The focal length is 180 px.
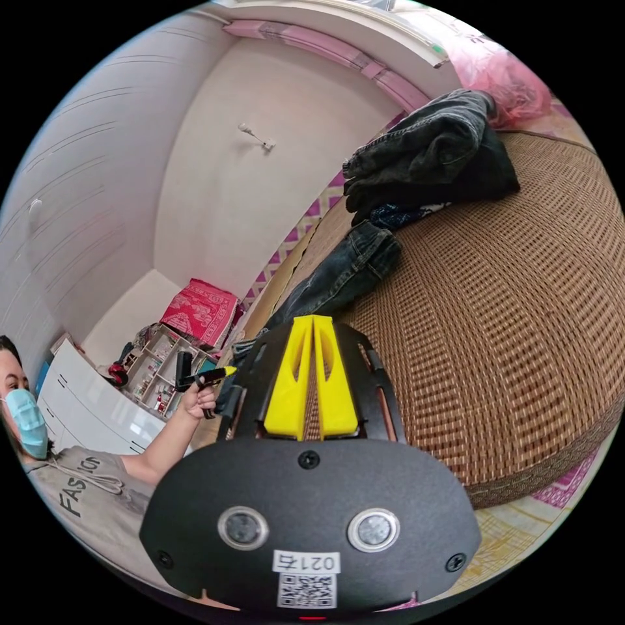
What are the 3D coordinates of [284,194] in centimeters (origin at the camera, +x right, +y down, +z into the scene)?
(-41.3, -168.1, 215.5)

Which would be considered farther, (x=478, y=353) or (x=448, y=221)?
(x=448, y=221)

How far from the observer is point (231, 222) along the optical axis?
99.84 inches

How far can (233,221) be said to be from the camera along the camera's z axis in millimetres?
2524

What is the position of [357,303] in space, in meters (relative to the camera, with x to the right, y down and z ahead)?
(0.102, -0.039, 0.443)

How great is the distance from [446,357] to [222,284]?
13.159 feet

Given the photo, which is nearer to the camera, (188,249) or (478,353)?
(478,353)

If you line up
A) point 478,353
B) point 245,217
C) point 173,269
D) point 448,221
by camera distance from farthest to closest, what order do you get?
point 173,269, point 245,217, point 448,221, point 478,353

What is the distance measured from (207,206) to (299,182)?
5.099 feet

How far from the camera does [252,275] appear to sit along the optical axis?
3253 millimetres

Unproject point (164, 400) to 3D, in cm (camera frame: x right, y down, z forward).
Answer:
(-285.2, 152.5, 261.7)

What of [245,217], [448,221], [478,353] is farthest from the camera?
[245,217]

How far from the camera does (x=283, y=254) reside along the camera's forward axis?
282.5cm

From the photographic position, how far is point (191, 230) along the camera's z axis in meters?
2.671

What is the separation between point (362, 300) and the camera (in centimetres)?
43.3

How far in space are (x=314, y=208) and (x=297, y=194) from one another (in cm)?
28.3

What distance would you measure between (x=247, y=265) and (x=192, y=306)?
1.442m

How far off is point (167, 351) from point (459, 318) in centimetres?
426.0

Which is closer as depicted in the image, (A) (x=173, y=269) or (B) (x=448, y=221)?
(B) (x=448, y=221)

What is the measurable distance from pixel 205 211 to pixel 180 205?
0.576 m

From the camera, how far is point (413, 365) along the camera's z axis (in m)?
0.240

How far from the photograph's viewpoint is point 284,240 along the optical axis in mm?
2664

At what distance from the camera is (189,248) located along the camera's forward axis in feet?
9.656
